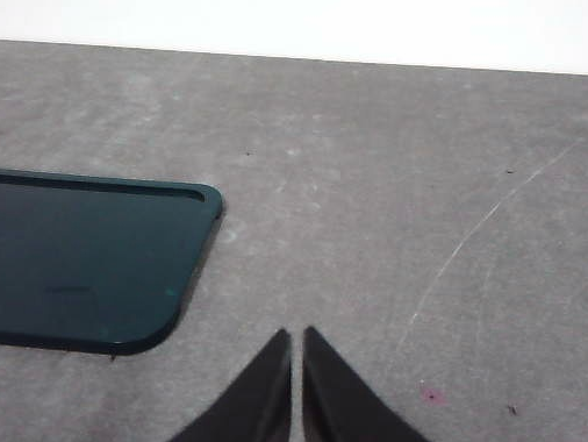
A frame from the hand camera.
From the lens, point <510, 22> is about 0.643 m away.
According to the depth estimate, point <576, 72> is 0.668 m from the camera.
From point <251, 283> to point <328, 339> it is 0.062 m.
